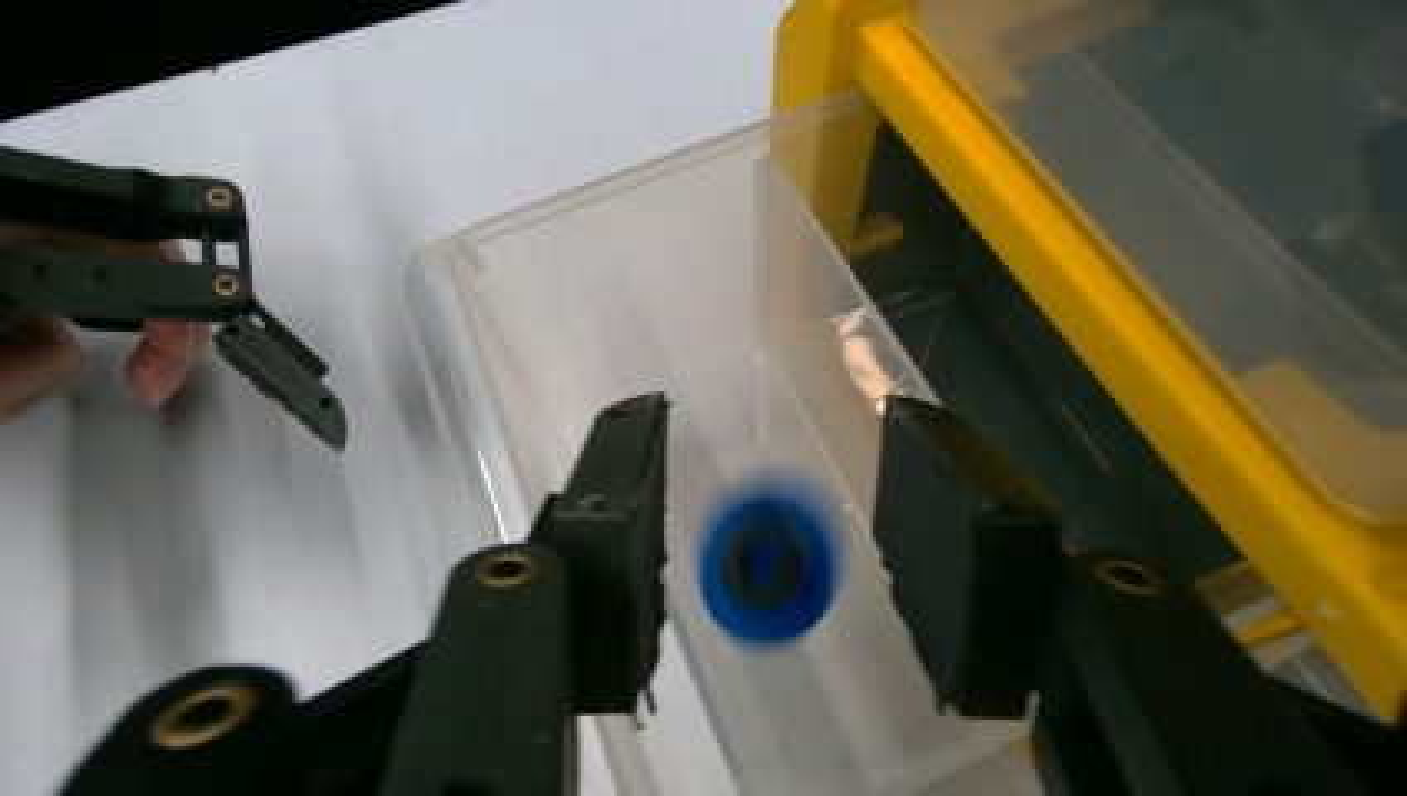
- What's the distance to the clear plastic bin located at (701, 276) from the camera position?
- The distance from the camera to the clear plastic bin located at (701, 276) is 18.6 centimetres.
